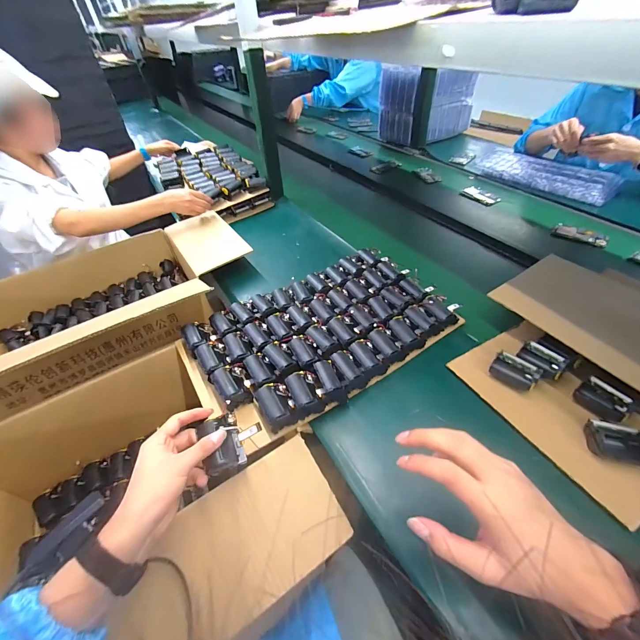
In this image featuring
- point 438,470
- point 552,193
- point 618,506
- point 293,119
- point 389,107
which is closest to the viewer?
point 438,470

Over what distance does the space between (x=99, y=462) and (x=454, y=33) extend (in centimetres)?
99.8

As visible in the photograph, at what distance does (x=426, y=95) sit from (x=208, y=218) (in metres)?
0.968

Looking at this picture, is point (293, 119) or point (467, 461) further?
point (293, 119)

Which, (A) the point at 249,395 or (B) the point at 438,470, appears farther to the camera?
(A) the point at 249,395

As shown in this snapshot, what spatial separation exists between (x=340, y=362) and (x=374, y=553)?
1.081ft

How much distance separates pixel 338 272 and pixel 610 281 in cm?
55.5

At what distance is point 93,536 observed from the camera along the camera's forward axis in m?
0.317

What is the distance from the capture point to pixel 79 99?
109.4cm

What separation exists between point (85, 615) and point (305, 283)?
59.0cm

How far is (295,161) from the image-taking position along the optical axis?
1354mm

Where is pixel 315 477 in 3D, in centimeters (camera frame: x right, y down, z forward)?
(-0.6, 23.5, 46.3)

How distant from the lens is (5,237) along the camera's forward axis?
0.815m

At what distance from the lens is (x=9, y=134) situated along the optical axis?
2.502ft

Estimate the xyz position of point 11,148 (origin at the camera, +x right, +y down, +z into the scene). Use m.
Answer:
(-0.771, -0.428, 0.779)

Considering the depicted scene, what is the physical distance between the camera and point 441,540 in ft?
0.860

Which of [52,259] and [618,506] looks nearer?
[618,506]

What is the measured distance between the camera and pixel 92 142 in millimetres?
1166

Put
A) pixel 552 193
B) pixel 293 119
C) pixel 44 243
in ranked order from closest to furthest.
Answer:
pixel 44 243, pixel 552 193, pixel 293 119

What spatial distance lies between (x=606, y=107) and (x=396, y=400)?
4.345 ft

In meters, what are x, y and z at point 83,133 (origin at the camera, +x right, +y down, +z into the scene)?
(-0.856, -0.677, 1.129)

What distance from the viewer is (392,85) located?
50.14 inches

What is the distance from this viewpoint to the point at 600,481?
41.2cm
